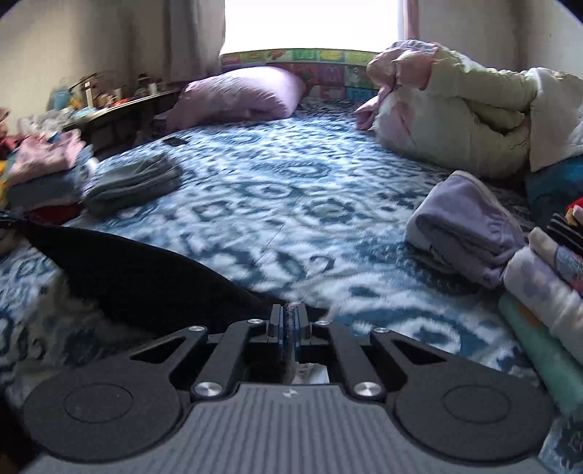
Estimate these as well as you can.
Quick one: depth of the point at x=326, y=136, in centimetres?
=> 98.5
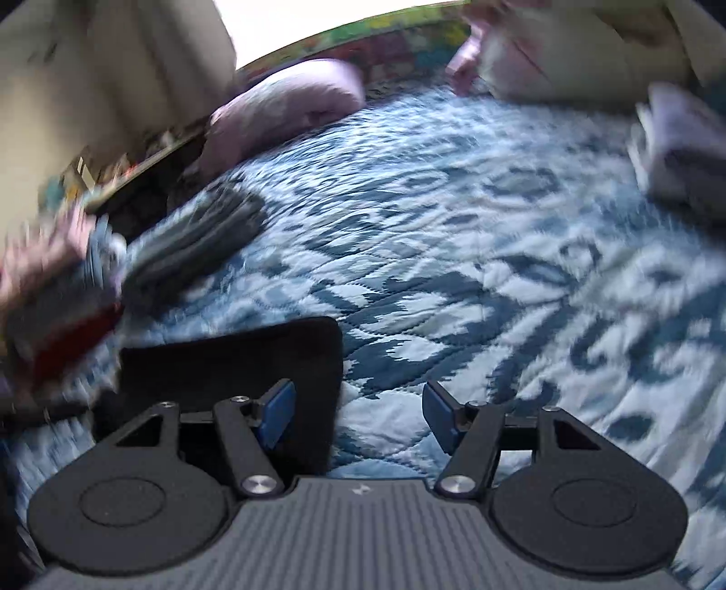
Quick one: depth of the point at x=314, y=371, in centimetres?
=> 22.2
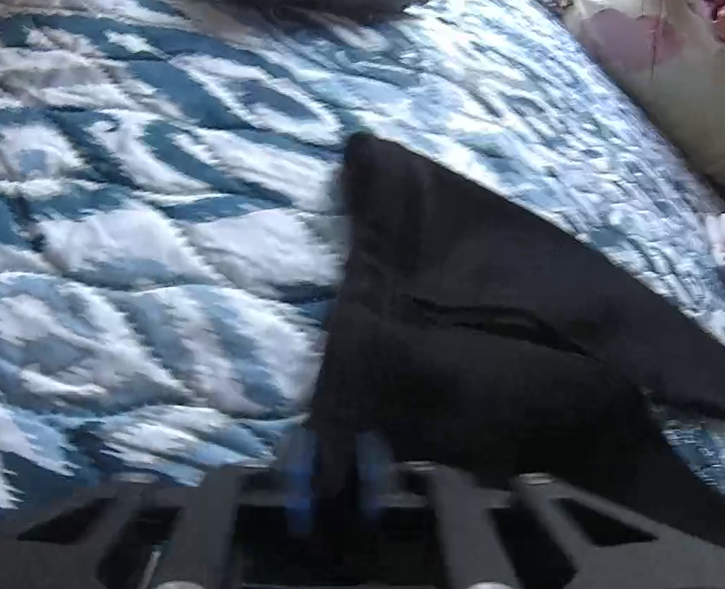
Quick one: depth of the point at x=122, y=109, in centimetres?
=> 20.2
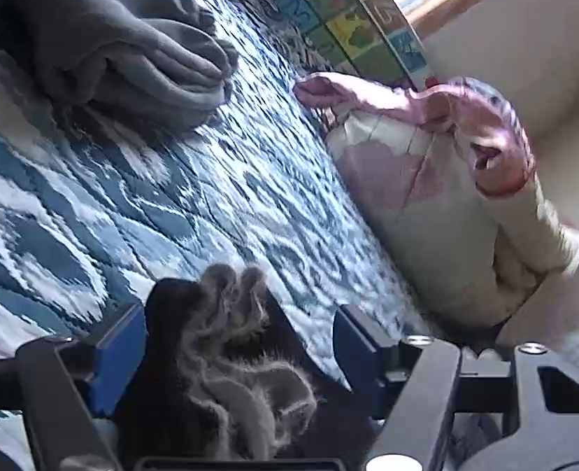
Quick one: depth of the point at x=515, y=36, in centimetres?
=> 182.4
